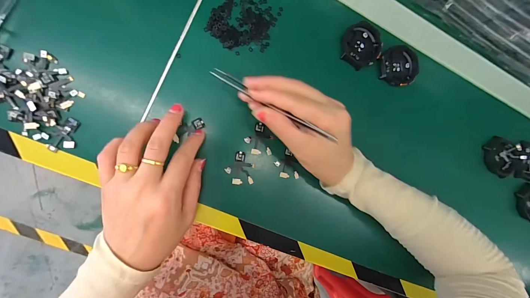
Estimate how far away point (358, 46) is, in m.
0.29
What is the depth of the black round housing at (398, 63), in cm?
30.8
